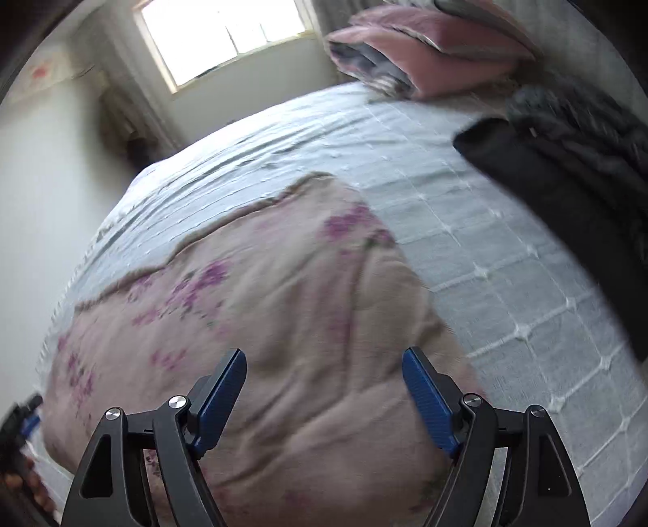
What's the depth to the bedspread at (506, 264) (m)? 0.174m
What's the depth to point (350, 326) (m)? 0.147m
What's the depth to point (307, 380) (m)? 0.135m
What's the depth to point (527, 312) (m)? 0.143m
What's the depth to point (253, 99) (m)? 1.728m
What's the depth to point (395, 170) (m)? 0.306m
